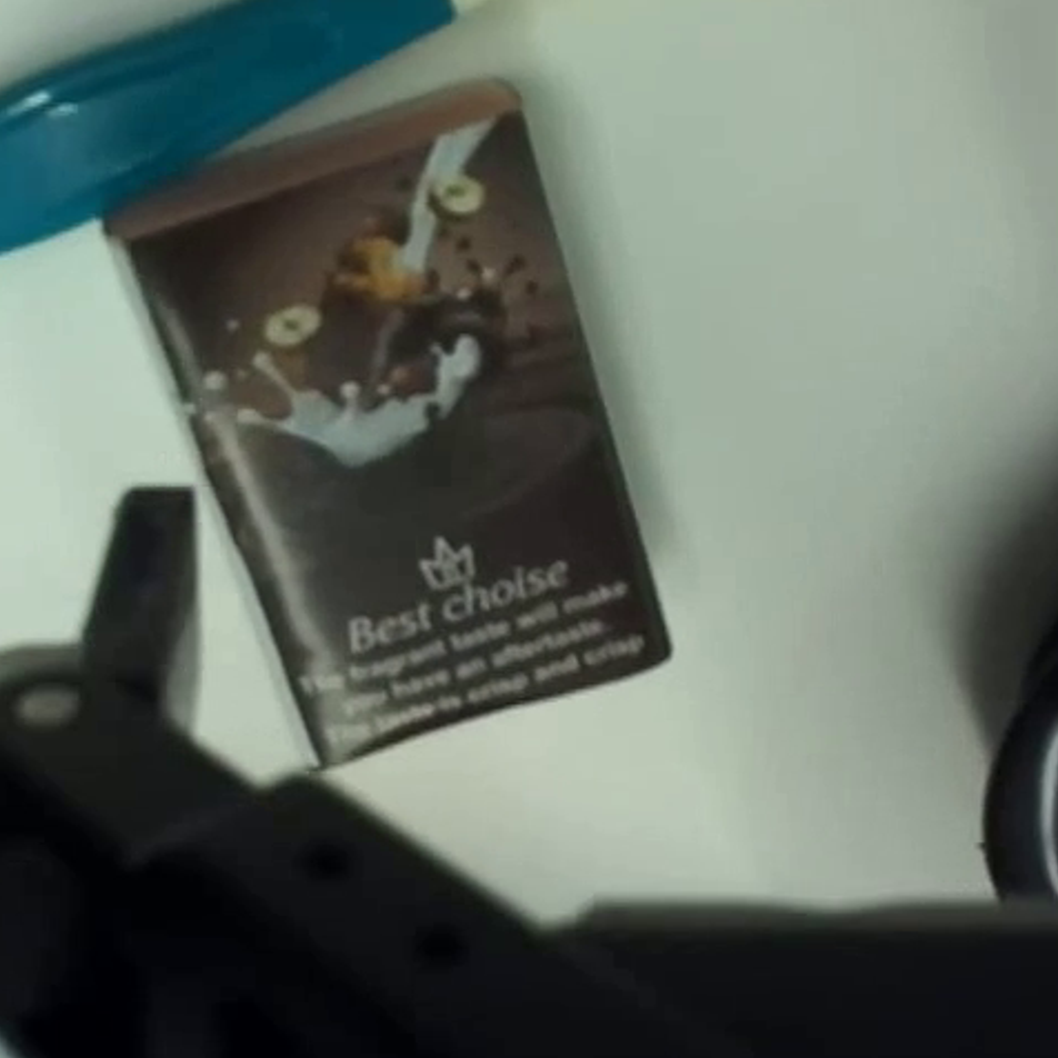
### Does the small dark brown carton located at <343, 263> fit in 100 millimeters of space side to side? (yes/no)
yes

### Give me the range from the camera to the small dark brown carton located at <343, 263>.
approx. 180 millimeters

